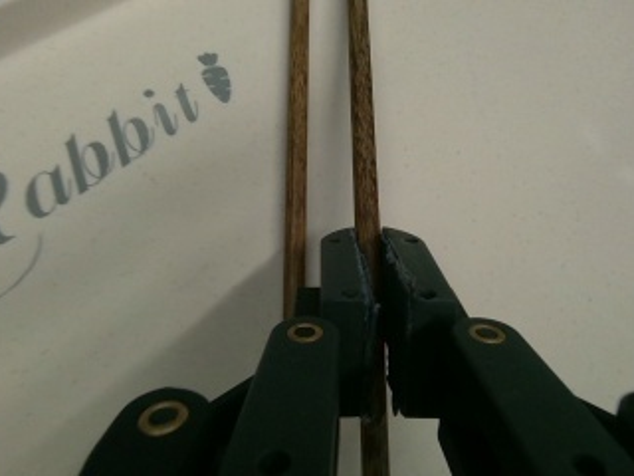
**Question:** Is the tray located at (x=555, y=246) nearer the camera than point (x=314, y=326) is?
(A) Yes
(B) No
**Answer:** B

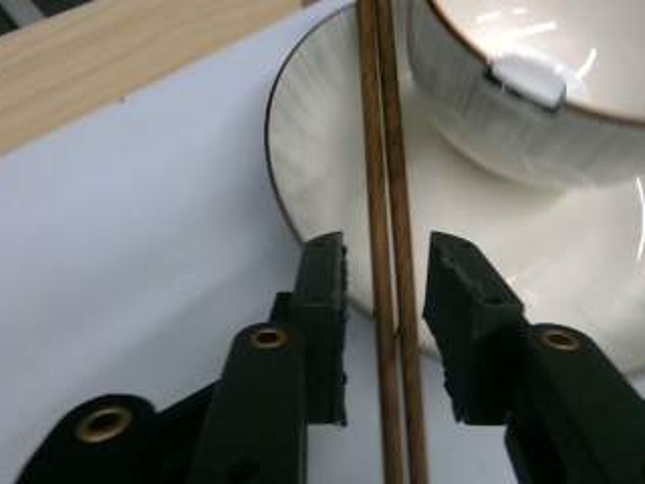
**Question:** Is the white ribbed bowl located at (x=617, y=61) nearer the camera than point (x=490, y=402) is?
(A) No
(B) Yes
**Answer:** A

